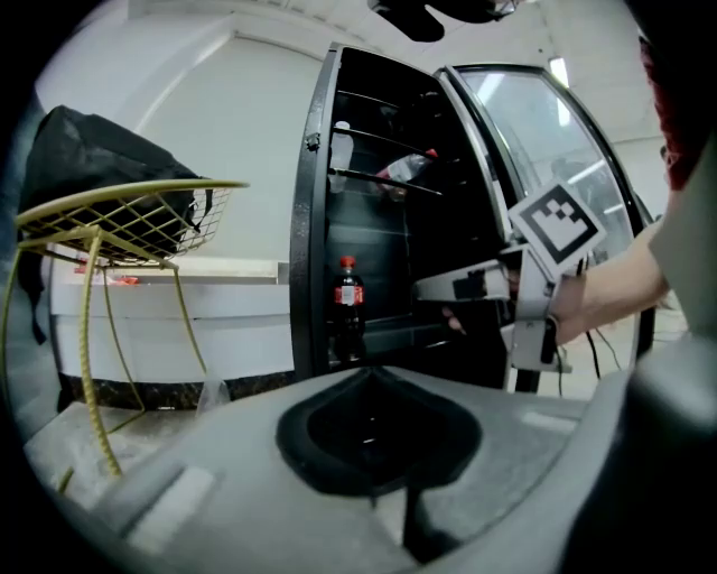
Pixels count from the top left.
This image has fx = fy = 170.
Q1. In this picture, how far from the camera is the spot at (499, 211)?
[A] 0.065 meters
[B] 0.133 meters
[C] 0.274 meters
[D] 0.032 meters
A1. C

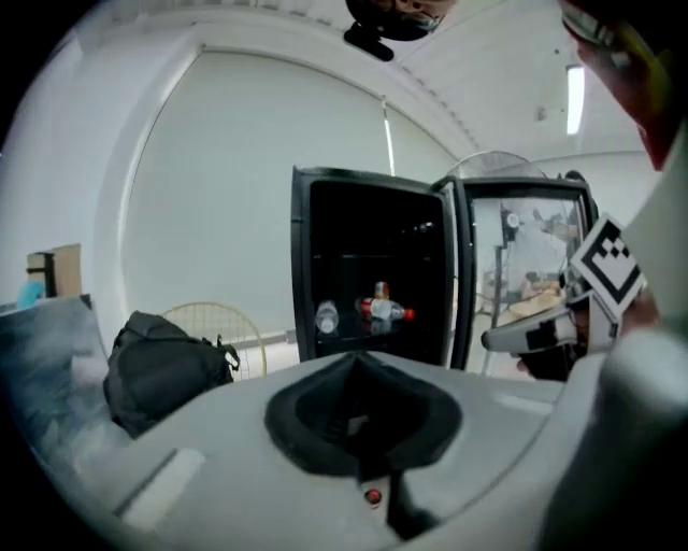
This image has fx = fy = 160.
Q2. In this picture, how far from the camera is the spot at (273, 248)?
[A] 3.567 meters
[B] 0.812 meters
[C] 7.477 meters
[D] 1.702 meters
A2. B

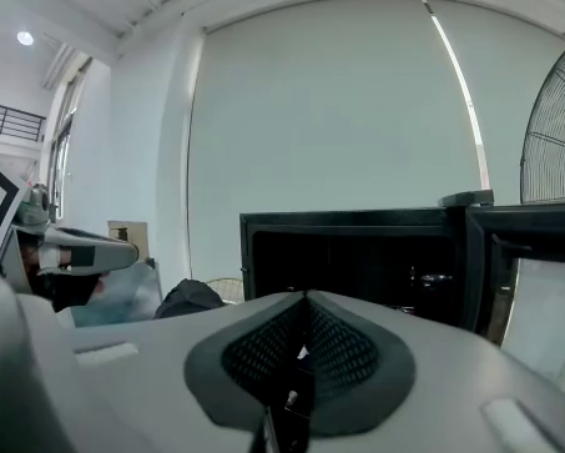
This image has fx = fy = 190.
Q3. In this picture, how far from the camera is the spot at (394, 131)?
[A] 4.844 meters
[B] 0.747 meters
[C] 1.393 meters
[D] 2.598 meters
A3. B

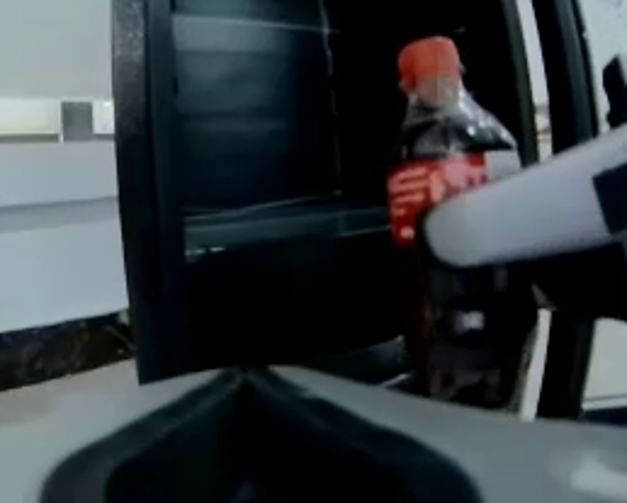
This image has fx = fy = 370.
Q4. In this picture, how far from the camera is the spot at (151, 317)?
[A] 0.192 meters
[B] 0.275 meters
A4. A

